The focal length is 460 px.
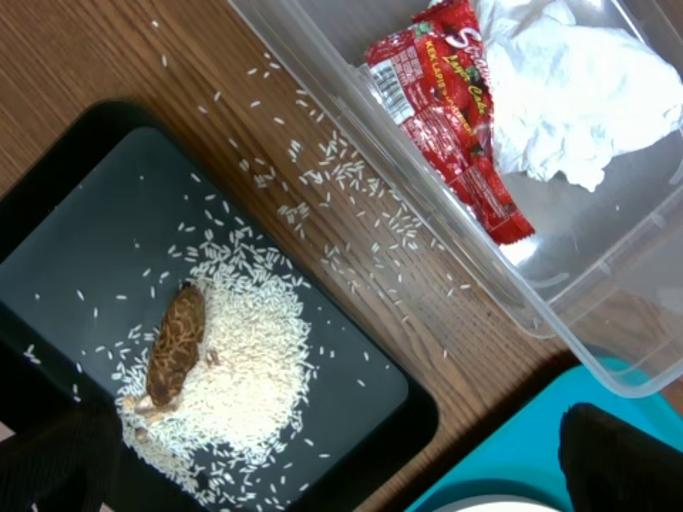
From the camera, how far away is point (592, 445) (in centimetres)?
8.4

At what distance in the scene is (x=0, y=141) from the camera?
0.897ft

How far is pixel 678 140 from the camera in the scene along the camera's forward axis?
301mm

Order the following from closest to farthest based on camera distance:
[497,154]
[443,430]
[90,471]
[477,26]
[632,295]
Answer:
[90,471] < [477,26] < [497,154] < [632,295] < [443,430]

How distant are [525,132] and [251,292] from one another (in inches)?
7.41

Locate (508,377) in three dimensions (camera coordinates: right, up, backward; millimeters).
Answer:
(118, -86, -323)

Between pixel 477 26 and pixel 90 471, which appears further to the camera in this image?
pixel 477 26

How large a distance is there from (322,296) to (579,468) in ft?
0.728

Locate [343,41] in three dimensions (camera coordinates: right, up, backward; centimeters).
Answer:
(0.1, 13.0, -28.1)

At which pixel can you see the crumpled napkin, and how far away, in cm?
[576,91], 23.6 cm

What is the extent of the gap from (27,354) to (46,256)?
2.60 inches

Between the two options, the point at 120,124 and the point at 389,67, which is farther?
the point at 120,124

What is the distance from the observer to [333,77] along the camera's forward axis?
0.902 feet

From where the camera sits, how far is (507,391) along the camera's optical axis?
325 millimetres

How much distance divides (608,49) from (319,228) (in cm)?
18.2

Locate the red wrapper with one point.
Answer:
(448,105)

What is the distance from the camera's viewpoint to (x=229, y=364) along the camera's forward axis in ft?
0.987

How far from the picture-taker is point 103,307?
291 mm

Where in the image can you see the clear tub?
(626,270)

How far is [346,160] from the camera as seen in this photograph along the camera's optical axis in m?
0.290
